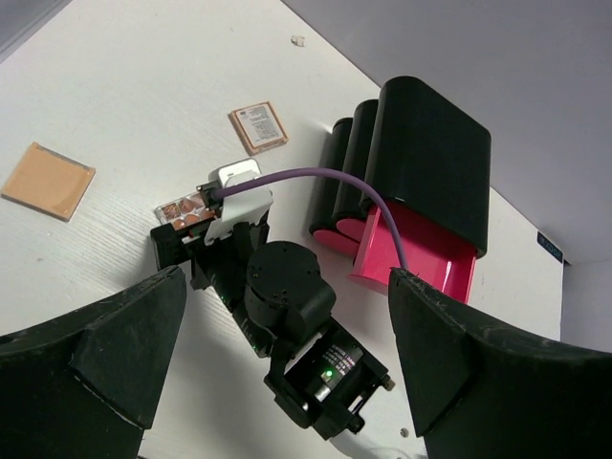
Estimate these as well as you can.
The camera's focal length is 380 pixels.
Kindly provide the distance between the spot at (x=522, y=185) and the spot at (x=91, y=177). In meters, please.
0.816 meters.

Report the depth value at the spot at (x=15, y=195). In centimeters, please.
39.2 centimeters.

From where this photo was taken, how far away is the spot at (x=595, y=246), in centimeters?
88.0 centimeters.

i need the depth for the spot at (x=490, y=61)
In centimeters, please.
60.9 centimeters.

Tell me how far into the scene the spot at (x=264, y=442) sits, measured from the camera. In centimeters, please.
46.6 centimeters.

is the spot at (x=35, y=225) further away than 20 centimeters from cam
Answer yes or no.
Yes.

